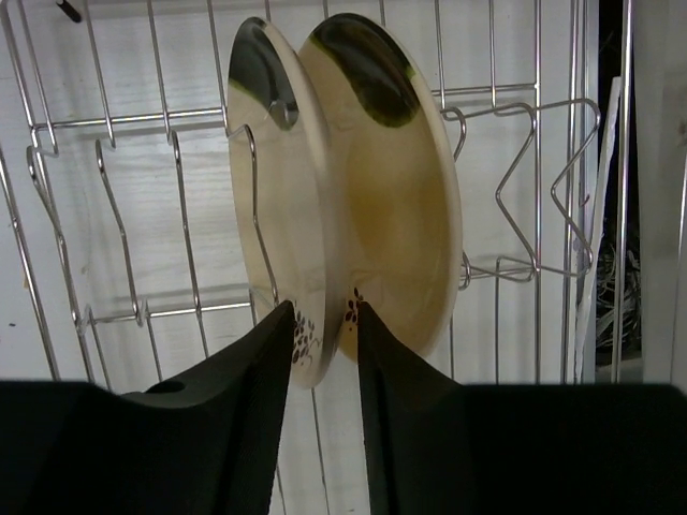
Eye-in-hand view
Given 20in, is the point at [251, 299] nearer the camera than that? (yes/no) yes
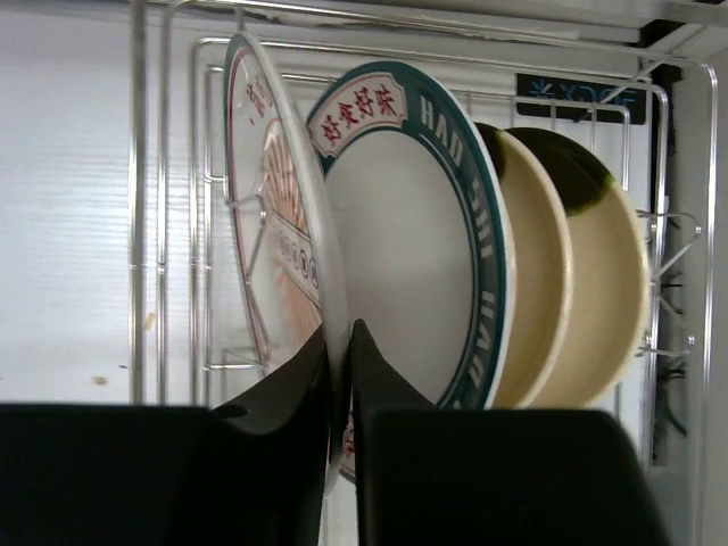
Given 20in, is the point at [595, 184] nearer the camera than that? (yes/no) yes
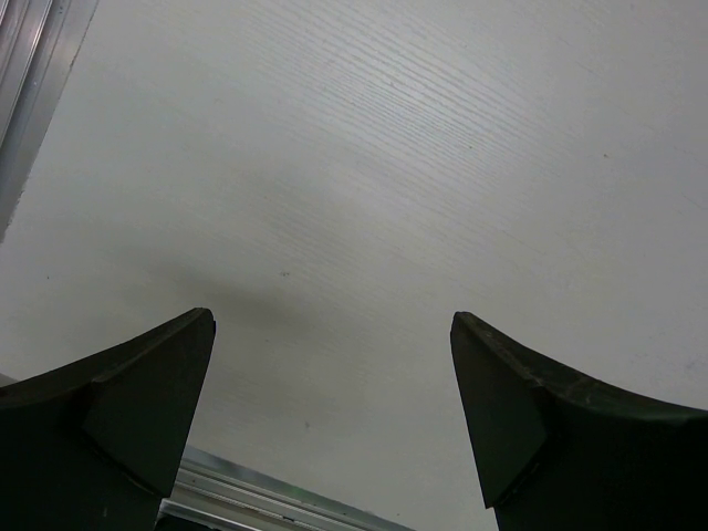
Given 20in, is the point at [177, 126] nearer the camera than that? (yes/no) yes
